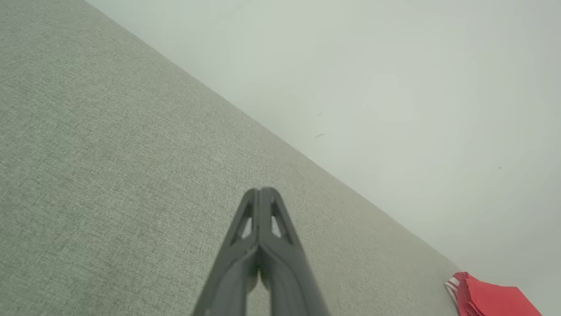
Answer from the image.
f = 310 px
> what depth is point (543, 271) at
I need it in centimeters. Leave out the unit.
90.1
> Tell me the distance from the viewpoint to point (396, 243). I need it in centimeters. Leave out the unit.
48.8
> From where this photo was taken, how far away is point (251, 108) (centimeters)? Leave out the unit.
63.9
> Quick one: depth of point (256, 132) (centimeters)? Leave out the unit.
43.6
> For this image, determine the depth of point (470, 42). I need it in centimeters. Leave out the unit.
60.1
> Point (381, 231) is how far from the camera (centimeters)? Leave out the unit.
47.7
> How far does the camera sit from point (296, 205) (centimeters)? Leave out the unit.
34.9
